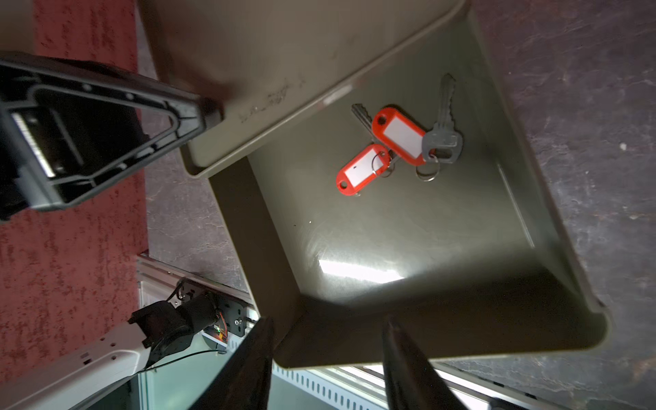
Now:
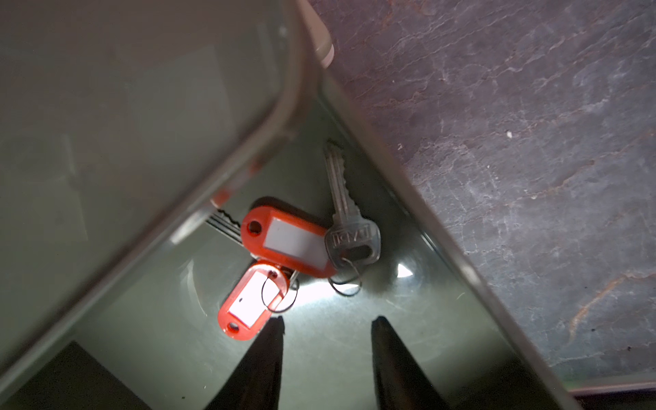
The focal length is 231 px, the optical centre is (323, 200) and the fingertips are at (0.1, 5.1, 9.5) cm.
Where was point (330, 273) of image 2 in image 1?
[419, 162]
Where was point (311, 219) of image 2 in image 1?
[419, 125]
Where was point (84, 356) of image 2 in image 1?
[251, 173]
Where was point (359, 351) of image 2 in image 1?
[418, 228]
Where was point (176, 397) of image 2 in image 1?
[290, 223]
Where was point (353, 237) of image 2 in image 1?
[442, 141]
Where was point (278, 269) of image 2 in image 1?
[386, 151]
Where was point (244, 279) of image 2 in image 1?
[361, 153]
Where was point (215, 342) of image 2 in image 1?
[328, 193]
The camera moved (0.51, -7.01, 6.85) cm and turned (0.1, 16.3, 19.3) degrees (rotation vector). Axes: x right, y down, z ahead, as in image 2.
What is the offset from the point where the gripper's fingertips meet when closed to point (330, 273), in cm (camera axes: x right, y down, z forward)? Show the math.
In image 1: (419, 162)
Lens distortion: small
Corrected for the turn = (419, 162) rotated by (-0.1, -16.3, -19.3) degrees = (333, 148)
Disparity in y = 148 - 273 = -125 px
Pixels from centre = 148 - 200 = -52 px
Depth = (focal length * move down - pixels from centre * move ahead) / disparity = (231 * (-7.01) - (-52) * 6.85) / (-125) = (-1619.31 - (-356.2)) / (-125) = -1263.11 / (-125) = 10.1 cm
Right of the camera ≈ 0.3 cm
Down from the camera ≈ 3.0 cm
Offset = (right, down, depth) - fingertips = (0.3, 3.0, 10.1) - (0.1, 5.1, 9.5) = (0.2, -2.1, 0.6) cm
If I closed now, would that point be between the fingertips? maybe
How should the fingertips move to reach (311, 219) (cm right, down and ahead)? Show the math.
In image 1: (419, 125)
Lens distortion: small
Corrected for the turn = (419, 125) rotated by (-0.1, -16.3, -19.3) degrees = (322, 114)
Disparity in y = 114 - 219 = -105 px
Pixels from centre = 114 - 200 = -86 px
Depth = (focal length * move down - pixels from centre * move ahead) / disparity = (231 * (-7.01) - (-86) * 6.85) / (-105) = (-1619.31 - (-589.1)) / (-105) = -1030.21 / (-105) = 9.8 cm
Right of the camera = (x - centre x) * depth / focal length = (311 - 323) * 9.8 / 231 = -0.5 cm
Down from the camera = (y - centre y) * depth / focal length = (219 - 200) * 9.8 / 231 = 0.8 cm
Offset = (right, down, depth) - fingertips = (-0.5, 0.8, 9.8) - (0.1, 5.1, 9.5) = (-0.6, -4.3, 0.3) cm
If I closed now, would that point be between the fingertips? no
